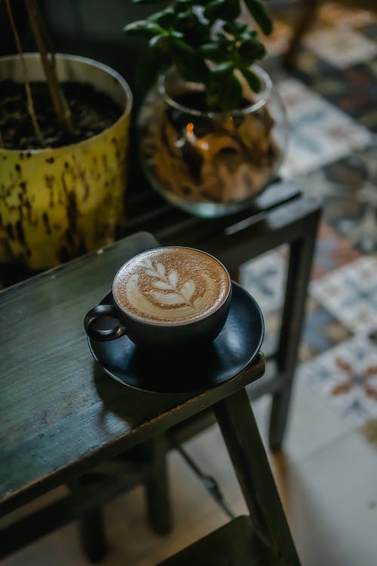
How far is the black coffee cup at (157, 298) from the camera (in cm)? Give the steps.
Opposite edges: (84, 317), (227, 317)
Actual span ≈ 12.7 cm
Span in pixels = 227 − 84 = 143 px
Focal length ≈ 670 px
Distance = focal length × actual span / span in pixels = 670 × 12.7 / 143 = 59.5 cm
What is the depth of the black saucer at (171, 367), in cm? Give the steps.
Opposite edges: (106, 373), (263, 316)
Actual span ≈ 15.1 cm
Span in pixels = √((263 − 106)² + (373 − 316)²) = 167 px
Distance = focal length × actual span / span in pixels = 670 × 15.1 / 167 = 60.6 cm
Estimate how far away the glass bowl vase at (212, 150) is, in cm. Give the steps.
Opposite edges: (200, 85), (201, 218)
Actual span ≈ 18.1 cm
Span in pixels = √((201 − 200)² + (218 − 85)²) = 133 px
Distance = focal length × actual span / span in pixels = 670 × 18.1 / 133 = 91.2 cm
